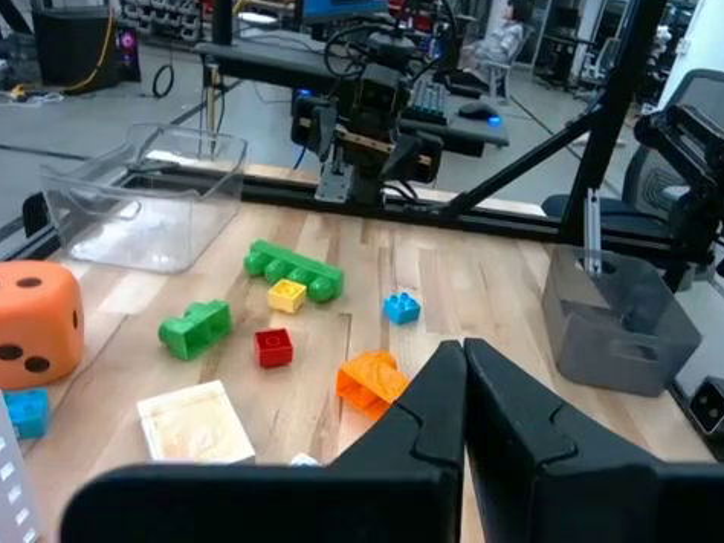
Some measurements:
The orange die at 11,321 lies ahead of the gripper tips, along the gripper axis, by 9.6 inches.
The lateral move that lines the hand up with the orange die at 11,321 is 12.8 inches left.
